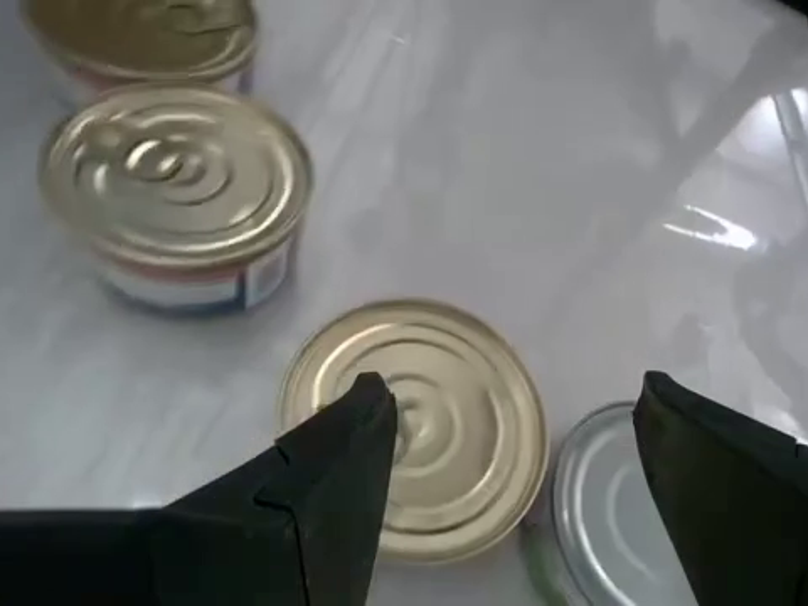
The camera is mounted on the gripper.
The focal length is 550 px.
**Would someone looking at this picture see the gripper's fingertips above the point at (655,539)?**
yes

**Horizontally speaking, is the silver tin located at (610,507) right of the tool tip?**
yes

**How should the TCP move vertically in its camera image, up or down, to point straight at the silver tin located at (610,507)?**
down

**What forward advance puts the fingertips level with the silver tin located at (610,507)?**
about 57 millimetres

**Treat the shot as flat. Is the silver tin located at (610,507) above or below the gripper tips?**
below

